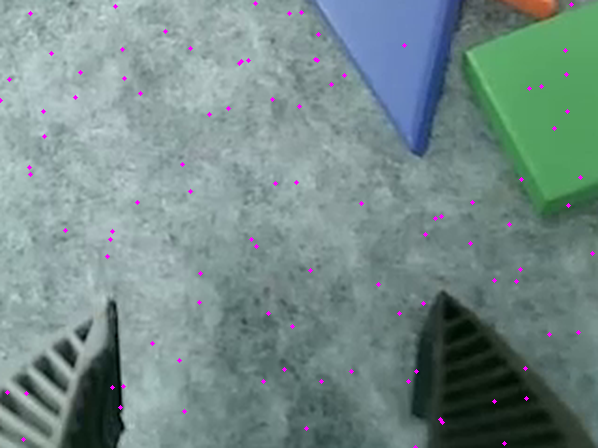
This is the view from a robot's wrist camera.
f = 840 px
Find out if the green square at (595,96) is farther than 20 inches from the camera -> No
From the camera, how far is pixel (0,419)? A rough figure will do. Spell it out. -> Four inches
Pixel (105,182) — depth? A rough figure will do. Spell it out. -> Seven inches
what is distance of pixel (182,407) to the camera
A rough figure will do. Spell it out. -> Six inches
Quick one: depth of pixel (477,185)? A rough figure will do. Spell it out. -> Seven inches
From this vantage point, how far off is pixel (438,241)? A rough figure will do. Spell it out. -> Seven inches
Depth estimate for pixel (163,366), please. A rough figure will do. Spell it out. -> Six inches
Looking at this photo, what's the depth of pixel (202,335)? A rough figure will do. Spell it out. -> Seven inches
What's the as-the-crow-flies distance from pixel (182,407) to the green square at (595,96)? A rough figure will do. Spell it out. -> Four inches
